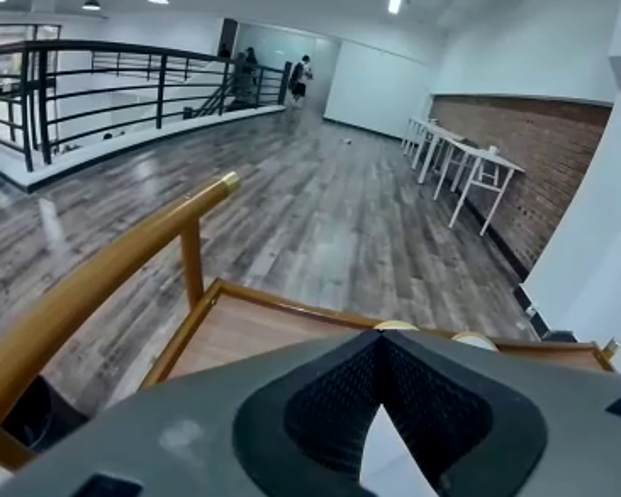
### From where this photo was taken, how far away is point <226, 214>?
1.75 metres

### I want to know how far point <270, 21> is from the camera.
3.73 metres

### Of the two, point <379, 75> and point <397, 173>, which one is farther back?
Point <379, 75>

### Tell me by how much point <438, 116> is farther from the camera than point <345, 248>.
2.65 metres

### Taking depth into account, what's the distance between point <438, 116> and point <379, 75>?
1.48 metres

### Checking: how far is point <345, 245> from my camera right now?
1.67 metres

